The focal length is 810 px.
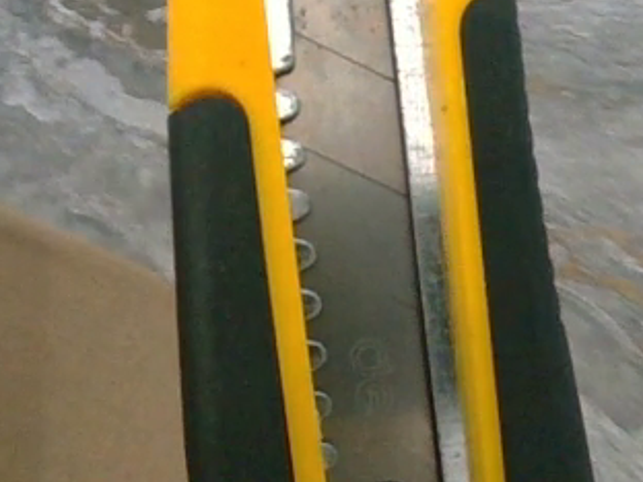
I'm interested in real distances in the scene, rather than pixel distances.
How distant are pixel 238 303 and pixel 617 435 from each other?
0.469 feet

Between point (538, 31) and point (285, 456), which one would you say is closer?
point (285, 456)

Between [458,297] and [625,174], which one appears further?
[625,174]

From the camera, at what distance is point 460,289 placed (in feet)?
0.213

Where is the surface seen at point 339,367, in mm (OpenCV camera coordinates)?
(2, 11, 73)

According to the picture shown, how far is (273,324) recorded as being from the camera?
0.063 m

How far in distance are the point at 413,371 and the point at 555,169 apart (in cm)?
14.5

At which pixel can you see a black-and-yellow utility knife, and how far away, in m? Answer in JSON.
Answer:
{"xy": [355, 285], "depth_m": 0.073}

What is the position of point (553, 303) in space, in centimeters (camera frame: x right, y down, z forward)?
(1.9, 0.5, 6.4)

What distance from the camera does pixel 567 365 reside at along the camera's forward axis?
64mm

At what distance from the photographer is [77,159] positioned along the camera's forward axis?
0.268 m

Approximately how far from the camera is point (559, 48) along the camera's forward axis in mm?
215

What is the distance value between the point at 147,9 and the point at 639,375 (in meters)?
0.196

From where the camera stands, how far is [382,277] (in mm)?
73

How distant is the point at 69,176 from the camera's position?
10.52 inches

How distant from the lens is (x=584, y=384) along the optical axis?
0.184m

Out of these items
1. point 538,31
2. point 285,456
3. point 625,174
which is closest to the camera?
point 285,456
